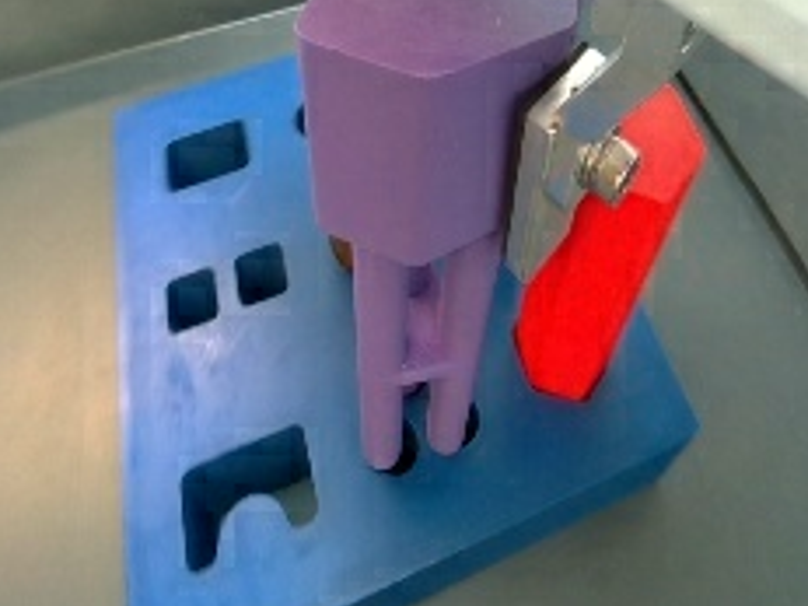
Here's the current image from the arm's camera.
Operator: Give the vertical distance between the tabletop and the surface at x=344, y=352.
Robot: about 4.9 centimetres
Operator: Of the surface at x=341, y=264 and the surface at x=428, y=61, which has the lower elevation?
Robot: the surface at x=341, y=264
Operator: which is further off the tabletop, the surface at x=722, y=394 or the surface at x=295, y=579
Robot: the surface at x=295, y=579
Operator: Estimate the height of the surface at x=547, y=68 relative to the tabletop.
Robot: about 18.4 centimetres
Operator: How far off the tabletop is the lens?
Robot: about 26.6 centimetres
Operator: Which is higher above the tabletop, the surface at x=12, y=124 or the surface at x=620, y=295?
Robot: the surface at x=620, y=295
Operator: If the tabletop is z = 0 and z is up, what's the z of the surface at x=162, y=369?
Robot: about 5.0 centimetres
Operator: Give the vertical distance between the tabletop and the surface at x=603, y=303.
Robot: about 10.7 centimetres
